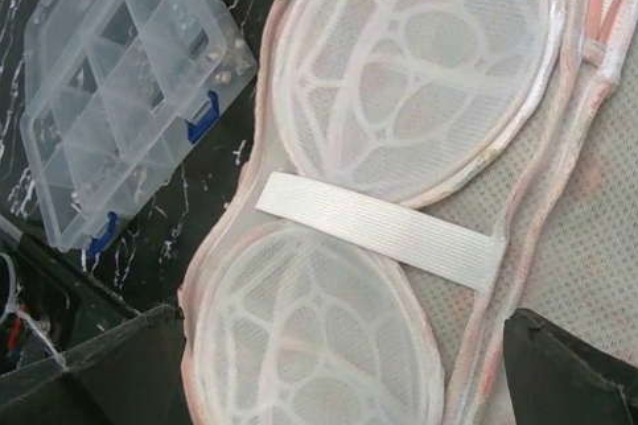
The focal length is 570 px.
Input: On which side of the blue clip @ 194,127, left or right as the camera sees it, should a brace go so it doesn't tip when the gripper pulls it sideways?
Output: Right
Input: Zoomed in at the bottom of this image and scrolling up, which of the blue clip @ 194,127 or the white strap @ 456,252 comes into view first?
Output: The white strap
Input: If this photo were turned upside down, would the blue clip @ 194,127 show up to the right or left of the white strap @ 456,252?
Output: Right
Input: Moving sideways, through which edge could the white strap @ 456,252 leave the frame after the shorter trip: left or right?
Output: Right
